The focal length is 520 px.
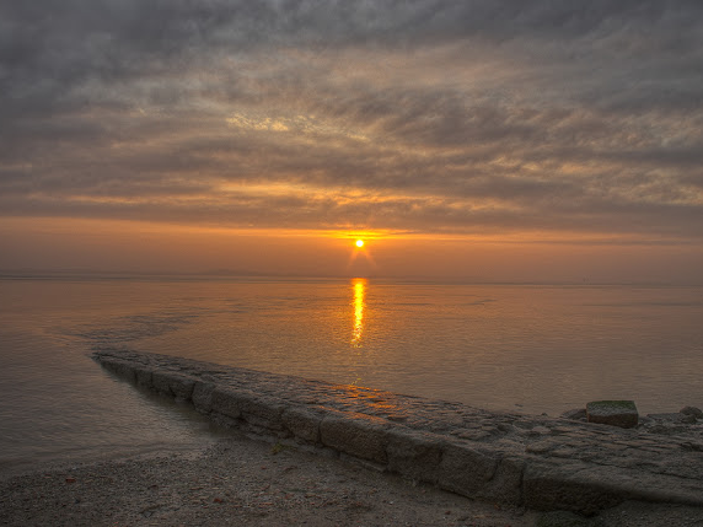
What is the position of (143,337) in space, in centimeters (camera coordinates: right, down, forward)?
(-730, 259, 1830)

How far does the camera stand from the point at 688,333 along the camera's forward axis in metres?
22.4

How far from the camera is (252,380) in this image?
9.81 metres

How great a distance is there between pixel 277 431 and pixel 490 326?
60.6 feet

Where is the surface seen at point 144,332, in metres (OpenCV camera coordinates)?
(-7.75, 2.59, 19.57)

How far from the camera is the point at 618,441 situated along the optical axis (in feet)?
20.0

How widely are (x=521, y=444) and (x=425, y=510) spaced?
156cm

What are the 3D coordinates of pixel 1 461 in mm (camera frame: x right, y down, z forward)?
(-4400, 2493, 6559)

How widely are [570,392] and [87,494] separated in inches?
379

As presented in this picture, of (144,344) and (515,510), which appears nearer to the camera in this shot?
(515,510)

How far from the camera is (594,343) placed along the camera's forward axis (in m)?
19.0

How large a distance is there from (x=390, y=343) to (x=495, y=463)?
12403mm

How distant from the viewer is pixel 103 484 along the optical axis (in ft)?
18.9

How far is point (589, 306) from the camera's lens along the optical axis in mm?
40455

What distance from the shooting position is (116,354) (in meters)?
13.3

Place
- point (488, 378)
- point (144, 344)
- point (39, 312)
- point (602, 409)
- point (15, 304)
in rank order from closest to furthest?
1. point (602, 409)
2. point (488, 378)
3. point (144, 344)
4. point (39, 312)
5. point (15, 304)

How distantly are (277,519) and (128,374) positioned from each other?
7631 millimetres

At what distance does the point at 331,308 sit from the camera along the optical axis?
109ft

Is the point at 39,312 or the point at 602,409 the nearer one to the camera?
the point at 602,409

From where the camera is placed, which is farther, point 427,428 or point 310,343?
point 310,343

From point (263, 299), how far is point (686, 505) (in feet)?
125

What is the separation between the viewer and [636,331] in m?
23.1

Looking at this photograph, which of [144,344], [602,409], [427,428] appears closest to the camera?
[427,428]
